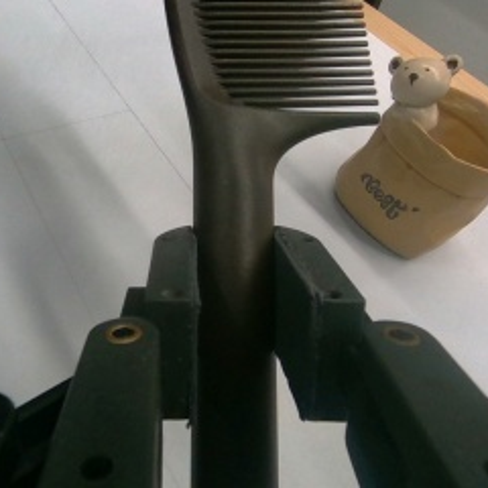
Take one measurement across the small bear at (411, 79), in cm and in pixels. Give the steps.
True span ≈ 3.2 cm
Edges: (389, 69), (444, 94)
Span in the image = √((444 − 389)² + (94 − 69)²) = 60 px
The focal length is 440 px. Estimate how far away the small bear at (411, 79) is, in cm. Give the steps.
Distance from the camera = focal length × true span / span in the image = 440 × 3.2 / 60 = 23.5 cm
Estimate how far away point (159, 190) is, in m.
0.282
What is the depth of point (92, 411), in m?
0.053
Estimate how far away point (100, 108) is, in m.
0.322
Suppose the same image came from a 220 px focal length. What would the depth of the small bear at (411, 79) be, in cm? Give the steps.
Distance from the camera = focal length × true span / span in the image = 220 × 3.2 / 60 = 11.7 cm
